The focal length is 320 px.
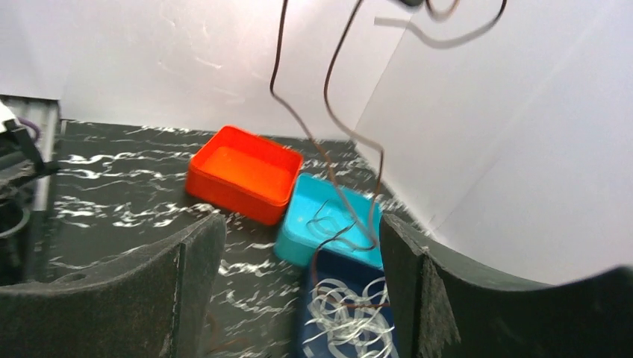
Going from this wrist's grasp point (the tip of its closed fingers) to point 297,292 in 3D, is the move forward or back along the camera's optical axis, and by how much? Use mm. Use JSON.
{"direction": "forward", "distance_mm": 351}

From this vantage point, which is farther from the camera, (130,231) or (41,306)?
(130,231)

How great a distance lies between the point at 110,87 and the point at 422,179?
0.729m

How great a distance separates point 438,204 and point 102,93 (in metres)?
0.774

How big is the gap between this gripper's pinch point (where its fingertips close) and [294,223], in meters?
0.475

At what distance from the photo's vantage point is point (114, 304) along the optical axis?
67 millimetres

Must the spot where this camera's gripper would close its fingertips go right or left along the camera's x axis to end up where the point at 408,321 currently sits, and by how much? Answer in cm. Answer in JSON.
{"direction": "right", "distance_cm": 3.8}

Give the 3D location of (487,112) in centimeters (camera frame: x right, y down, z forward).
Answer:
(36.5, -15.1, 69.0)

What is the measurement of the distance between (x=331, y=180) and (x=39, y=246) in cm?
54.9

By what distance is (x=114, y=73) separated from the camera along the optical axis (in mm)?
628

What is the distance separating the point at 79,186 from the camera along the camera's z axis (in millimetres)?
499

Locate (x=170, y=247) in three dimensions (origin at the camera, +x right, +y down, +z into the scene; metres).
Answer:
(-0.045, 0.020, 0.098)

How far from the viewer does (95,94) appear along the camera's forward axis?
64.0 cm

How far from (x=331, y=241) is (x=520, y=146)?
419 millimetres

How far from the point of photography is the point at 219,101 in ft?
2.501

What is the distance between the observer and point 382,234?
0.141 metres

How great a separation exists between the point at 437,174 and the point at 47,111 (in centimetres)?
82.9

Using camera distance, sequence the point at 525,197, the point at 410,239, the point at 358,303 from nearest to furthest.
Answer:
the point at 410,239 → the point at 358,303 → the point at 525,197

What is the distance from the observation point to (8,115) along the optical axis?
331 millimetres

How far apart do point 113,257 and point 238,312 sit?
0.605 ft

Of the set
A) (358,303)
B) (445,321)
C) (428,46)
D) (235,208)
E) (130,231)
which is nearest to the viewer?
(445,321)

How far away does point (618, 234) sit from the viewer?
20.31 inches

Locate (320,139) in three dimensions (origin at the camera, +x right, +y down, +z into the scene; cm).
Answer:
(1.0, -12.4, 94.1)

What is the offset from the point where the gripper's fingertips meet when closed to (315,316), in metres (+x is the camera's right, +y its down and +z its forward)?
(0.005, 0.180, 0.327)

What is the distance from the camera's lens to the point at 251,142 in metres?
0.709

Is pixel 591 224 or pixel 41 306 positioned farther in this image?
pixel 591 224

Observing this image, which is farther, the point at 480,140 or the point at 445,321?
the point at 480,140
